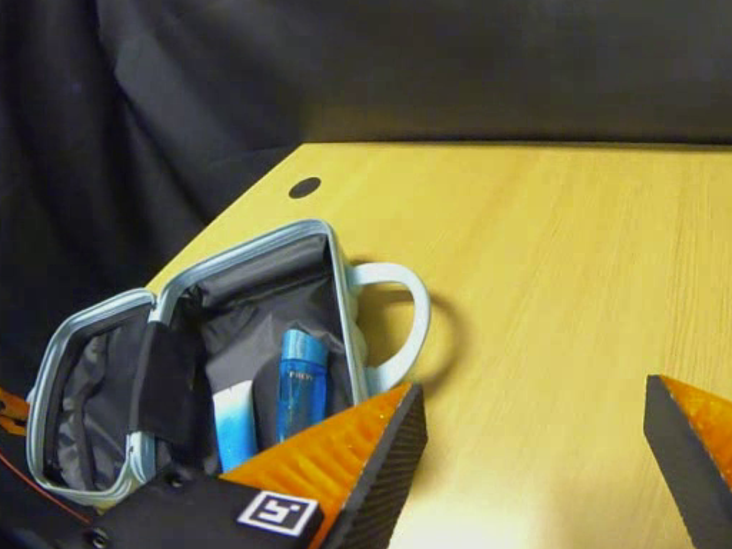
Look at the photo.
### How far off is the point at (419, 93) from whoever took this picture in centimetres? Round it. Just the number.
60

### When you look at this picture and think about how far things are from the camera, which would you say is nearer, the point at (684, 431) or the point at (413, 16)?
point at (684, 431)

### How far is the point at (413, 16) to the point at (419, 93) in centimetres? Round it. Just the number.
13

